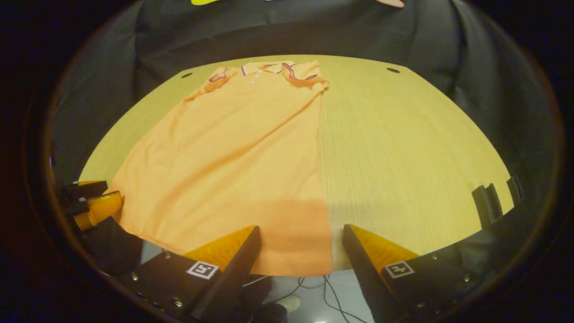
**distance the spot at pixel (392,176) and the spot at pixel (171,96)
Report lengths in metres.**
roughly 0.59 m

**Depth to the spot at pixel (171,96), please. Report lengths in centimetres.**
Its depth is about 39 cm.

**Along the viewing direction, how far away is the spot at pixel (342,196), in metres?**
About 0.17 m.

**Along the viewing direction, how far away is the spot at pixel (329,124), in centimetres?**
It's roughly 25 cm from the lens.

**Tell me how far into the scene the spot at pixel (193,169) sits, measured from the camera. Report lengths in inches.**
I'd say 8 in.

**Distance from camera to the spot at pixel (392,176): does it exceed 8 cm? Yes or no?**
Yes.

